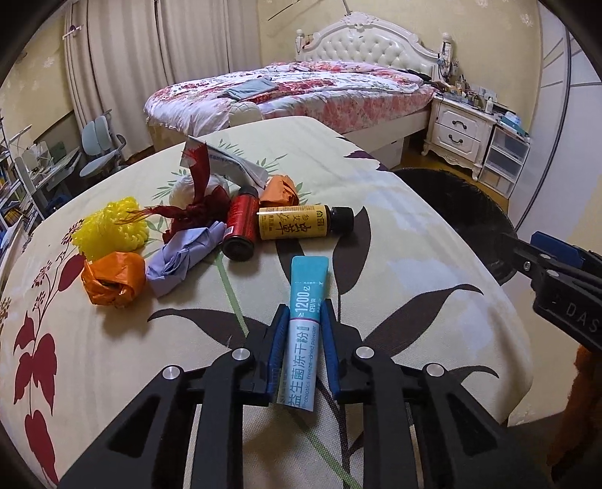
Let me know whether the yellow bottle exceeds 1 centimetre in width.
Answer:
yes
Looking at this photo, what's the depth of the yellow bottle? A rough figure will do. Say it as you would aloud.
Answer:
sixteen centimetres
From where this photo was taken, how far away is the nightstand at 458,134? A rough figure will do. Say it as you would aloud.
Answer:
one hundred twenty-nine centimetres
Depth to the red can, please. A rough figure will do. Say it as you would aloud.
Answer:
fifteen centimetres
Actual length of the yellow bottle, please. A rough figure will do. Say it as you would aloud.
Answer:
seven centimetres
